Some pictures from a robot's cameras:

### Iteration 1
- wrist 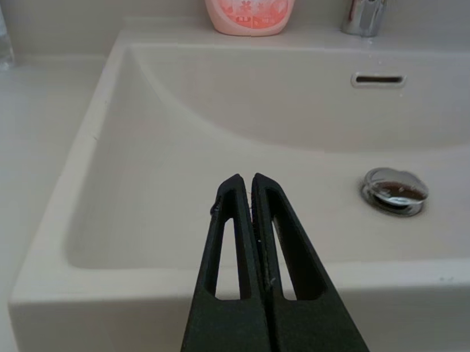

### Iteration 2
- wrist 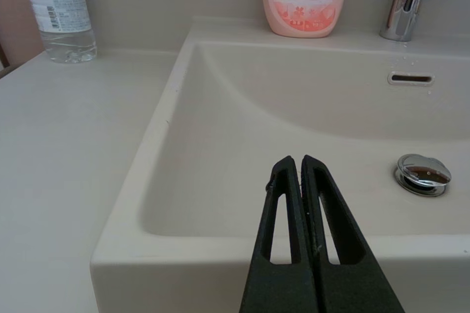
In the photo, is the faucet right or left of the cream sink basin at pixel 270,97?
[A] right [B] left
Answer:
A
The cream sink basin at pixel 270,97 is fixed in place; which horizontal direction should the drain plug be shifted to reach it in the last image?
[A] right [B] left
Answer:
B
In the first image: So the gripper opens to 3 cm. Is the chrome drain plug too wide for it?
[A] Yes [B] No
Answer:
A
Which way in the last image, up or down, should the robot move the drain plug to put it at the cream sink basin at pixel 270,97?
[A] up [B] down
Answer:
A
